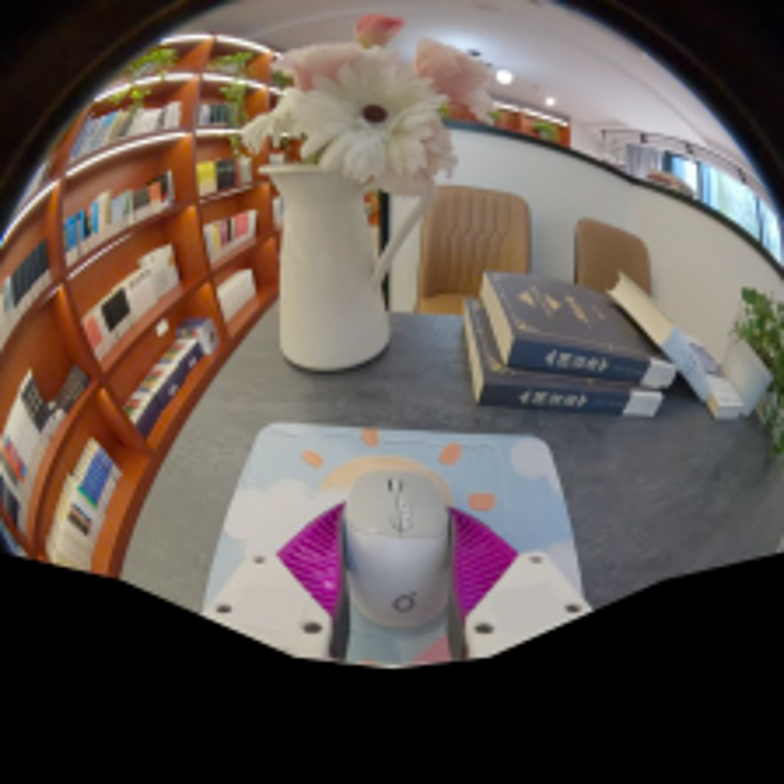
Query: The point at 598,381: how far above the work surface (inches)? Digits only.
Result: 1.3
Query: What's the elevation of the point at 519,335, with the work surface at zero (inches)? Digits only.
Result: 2.6
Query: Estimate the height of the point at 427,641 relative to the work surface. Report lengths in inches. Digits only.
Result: 0.0
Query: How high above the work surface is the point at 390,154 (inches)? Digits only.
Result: 8.2
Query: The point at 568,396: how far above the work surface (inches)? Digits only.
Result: 0.8
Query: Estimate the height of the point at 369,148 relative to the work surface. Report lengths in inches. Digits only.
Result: 8.4
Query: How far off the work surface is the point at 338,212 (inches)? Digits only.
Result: 6.2
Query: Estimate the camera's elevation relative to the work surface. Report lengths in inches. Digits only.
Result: 7.9
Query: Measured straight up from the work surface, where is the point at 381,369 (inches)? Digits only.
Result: 0.0
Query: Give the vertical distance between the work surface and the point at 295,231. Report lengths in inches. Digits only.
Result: 5.7
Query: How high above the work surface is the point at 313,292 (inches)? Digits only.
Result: 3.3
